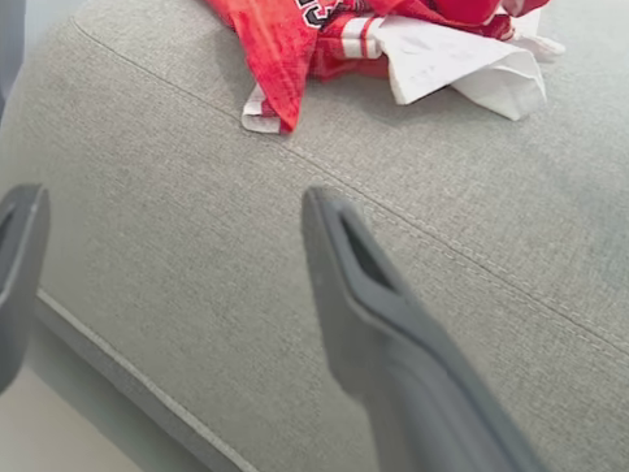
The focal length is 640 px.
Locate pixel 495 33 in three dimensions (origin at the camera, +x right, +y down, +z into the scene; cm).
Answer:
(11.2, -12.8, 42.1)

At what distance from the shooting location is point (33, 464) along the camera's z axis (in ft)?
1.660

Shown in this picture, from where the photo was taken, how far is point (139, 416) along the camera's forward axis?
57.8 centimetres

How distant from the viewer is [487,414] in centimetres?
7.5

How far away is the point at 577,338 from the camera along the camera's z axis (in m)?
0.356

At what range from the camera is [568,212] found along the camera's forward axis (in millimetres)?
390

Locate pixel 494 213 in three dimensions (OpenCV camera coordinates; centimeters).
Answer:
(9.5, -1.3, 37.8)

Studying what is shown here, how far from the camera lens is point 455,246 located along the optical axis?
36.6 centimetres

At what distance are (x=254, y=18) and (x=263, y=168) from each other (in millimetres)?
90

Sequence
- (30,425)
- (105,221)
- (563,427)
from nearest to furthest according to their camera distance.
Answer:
(563,427) < (105,221) < (30,425)

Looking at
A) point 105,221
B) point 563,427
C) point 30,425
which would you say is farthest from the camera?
point 30,425

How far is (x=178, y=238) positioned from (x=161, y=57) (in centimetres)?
12.2

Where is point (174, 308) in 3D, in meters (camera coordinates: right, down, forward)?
(-0.091, 0.049, 0.421)

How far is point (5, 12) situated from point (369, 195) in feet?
1.764

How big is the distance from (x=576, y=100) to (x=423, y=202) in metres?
0.189

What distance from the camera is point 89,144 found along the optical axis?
407 mm

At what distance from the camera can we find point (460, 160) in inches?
15.61

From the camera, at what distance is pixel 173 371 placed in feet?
1.476

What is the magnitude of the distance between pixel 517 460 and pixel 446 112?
37.4 centimetres

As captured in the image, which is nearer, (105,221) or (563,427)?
(563,427)

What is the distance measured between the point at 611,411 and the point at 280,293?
0.170m

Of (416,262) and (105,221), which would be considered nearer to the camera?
(416,262)
